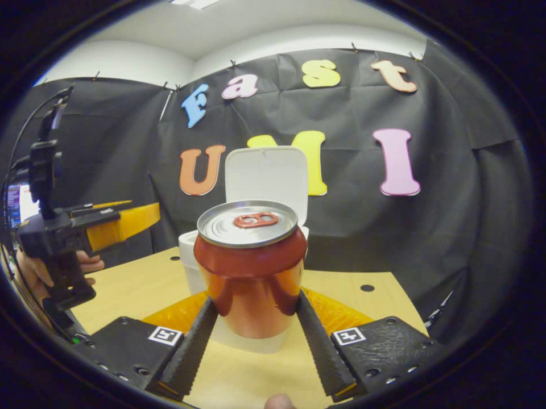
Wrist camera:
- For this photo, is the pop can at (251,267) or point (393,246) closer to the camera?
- Comparing how far the pop can at (251,267) and point (393,246) are from the camera, the nearer is the pop can at (251,267).
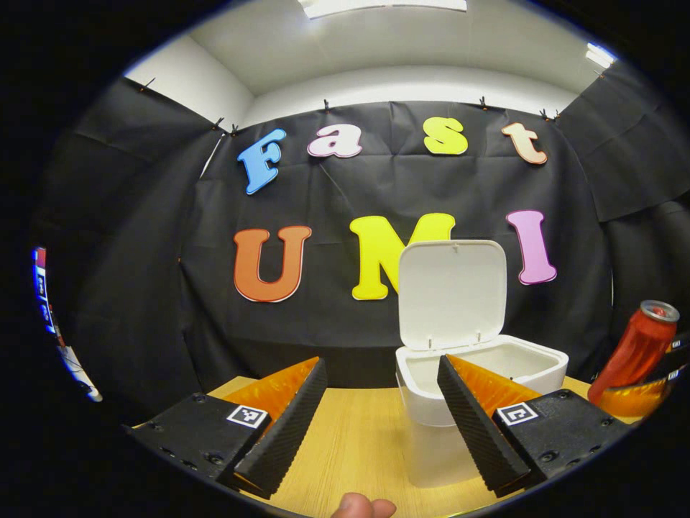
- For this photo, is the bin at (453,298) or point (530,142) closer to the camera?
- Comparing how far the bin at (453,298) and point (530,142) are from the camera, the nearer is the bin at (453,298).
